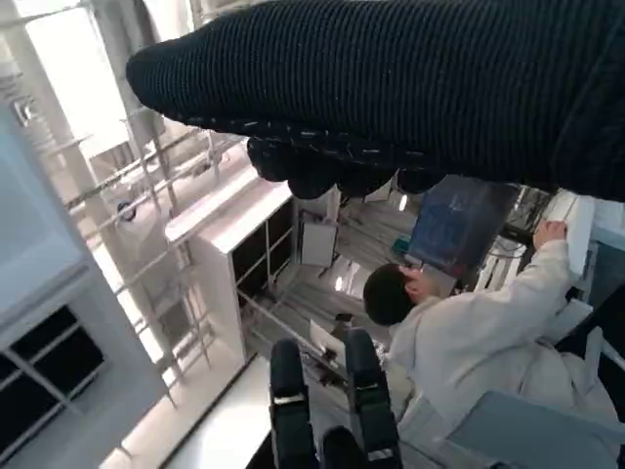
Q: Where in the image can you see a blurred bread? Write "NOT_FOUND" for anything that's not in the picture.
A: NOT_FOUND
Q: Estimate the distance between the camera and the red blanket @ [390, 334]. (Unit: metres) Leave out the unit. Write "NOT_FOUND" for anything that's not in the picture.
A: NOT_FOUND
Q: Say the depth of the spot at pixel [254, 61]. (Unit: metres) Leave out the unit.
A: 0.074
